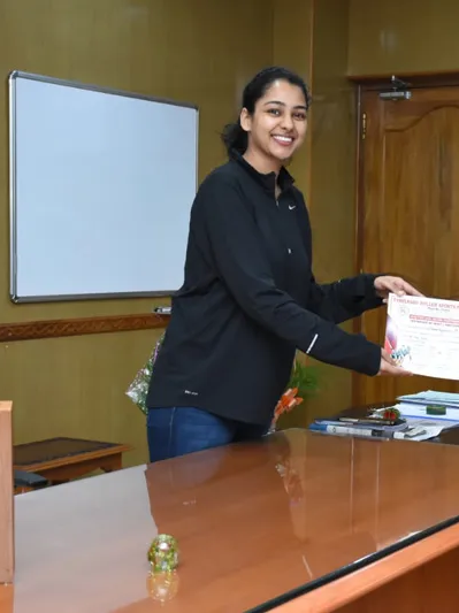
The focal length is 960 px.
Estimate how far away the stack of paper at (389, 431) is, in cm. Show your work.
Opposite edges: (309, 425), (440, 433)
Physical size ~ 33.8 cm
Size in pixels = sqrt((440 - 309)**2 + (433 - 425)**2) = 131 px
Depth = focal length * physical size / size in pixels = 960 * 33.8 / 131 = 247.7 cm
